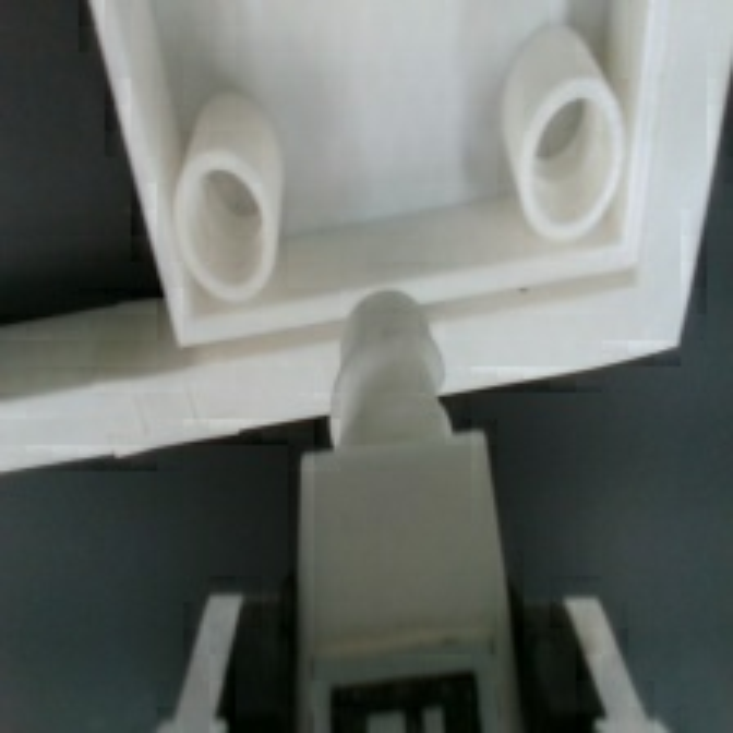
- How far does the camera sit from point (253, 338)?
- Roughly 19.8 cm
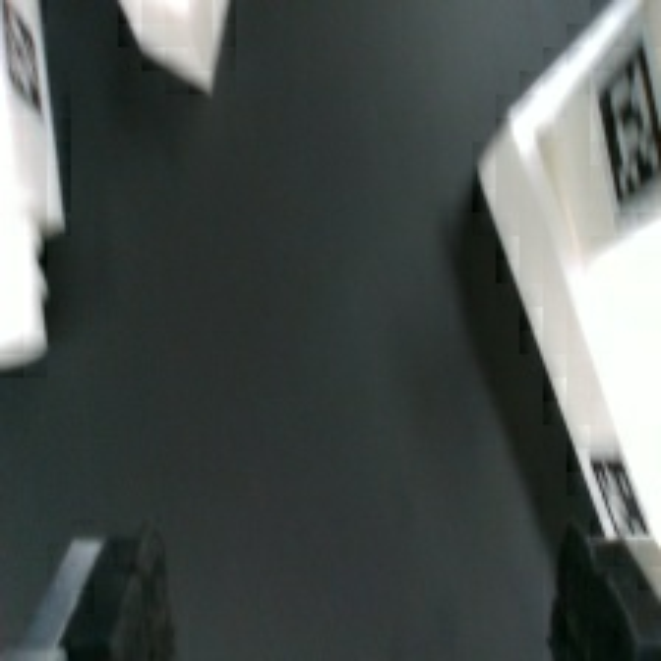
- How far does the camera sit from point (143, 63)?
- Roughly 19.0 cm
